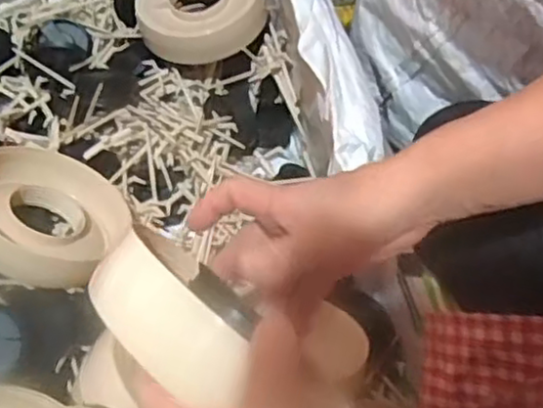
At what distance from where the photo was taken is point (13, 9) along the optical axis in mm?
915

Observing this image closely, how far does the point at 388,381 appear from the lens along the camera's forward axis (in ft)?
2.128

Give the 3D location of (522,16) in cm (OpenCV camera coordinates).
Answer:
(19.0, -14.2, 51.1)

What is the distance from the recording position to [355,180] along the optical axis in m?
0.368

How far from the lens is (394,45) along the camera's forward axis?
71.7 cm

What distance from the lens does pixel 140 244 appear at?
33.1 centimetres

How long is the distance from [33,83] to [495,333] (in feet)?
1.962

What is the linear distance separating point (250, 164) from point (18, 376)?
0.364m

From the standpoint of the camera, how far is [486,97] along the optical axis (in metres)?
0.634

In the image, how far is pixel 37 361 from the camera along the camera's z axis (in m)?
0.585

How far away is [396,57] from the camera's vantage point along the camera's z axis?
2.351ft

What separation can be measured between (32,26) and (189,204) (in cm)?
32.7

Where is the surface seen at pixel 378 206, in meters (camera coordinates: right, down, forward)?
(0.056, 0.001, 0.354)

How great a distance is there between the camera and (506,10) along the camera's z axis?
52.3cm

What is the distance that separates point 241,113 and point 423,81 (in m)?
0.210

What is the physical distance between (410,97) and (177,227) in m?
0.292

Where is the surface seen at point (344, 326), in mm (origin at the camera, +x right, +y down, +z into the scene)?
(62, 104, 585)

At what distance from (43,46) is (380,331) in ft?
1.796
